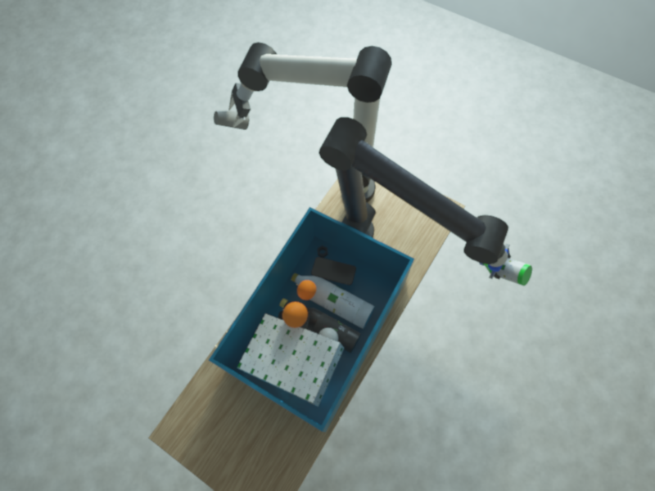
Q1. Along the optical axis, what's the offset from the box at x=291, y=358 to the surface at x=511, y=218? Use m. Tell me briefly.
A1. 1.19 m behind.

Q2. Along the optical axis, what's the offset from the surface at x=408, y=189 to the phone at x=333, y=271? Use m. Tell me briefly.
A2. 0.35 m behind.

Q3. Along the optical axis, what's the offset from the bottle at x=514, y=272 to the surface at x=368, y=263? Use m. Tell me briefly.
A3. 0.28 m behind.

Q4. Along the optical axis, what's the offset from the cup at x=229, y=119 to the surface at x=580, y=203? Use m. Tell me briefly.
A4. 1.00 m behind.

